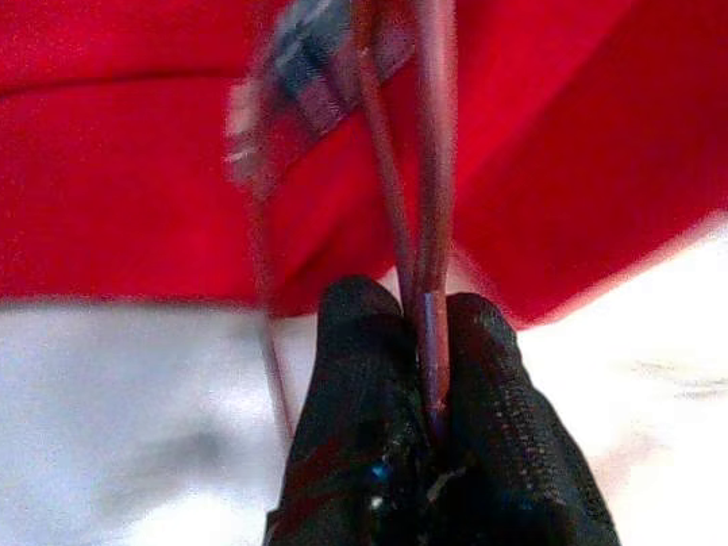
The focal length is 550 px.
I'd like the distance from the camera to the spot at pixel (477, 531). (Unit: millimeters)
About 58 mm.

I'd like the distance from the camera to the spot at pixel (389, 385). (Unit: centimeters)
Its depth is about 6.4 cm.

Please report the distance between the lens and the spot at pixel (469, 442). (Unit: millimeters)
That's 62 mm.

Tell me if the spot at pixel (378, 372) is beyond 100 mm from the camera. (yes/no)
No.

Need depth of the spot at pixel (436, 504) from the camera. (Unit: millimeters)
I'd say 64 mm.

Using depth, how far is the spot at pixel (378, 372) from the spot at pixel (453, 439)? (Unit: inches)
Close to 0.5 in.

